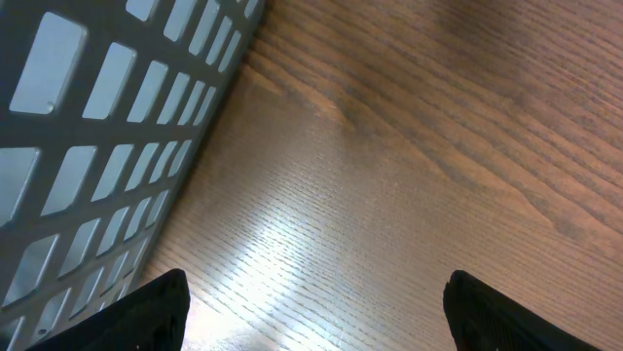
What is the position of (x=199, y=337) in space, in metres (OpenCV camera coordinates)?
(-0.096, 0.136, 0.263)

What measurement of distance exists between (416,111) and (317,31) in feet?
0.308

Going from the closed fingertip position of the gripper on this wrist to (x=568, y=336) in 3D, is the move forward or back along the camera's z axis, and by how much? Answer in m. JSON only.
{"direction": "back", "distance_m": 0.037}

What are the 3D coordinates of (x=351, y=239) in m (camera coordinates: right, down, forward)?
(0.029, 0.049, 0.244)

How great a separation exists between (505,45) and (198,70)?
0.209 metres

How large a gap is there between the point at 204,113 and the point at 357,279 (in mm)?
165

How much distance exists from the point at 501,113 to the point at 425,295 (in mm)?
147

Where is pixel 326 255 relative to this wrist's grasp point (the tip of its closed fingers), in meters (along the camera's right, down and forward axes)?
(0.011, 0.029, 0.152)

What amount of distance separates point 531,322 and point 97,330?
3.38 inches

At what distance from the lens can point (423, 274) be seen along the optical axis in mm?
241

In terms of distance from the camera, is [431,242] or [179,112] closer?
[179,112]

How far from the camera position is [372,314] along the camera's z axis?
247 mm

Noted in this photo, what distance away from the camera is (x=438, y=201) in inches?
9.28

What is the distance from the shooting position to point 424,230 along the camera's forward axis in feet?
0.782

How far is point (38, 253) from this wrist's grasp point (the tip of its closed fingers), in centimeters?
9.7

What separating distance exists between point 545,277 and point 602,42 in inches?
6.71

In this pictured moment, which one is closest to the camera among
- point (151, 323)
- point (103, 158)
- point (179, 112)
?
point (151, 323)

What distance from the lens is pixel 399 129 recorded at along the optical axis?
23.4cm

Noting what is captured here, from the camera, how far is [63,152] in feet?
0.322

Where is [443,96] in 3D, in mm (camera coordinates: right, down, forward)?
(94, -58, 230)

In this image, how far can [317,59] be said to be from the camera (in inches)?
9.30

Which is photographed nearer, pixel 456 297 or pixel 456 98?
pixel 456 297

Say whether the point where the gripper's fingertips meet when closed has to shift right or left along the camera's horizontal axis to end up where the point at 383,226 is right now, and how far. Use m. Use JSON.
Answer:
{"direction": "right", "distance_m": 0.054}

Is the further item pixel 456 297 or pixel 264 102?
pixel 264 102

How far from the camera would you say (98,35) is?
0.090 metres

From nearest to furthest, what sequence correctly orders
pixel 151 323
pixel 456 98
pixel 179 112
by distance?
pixel 151 323 → pixel 179 112 → pixel 456 98

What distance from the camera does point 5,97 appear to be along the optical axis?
7.3cm
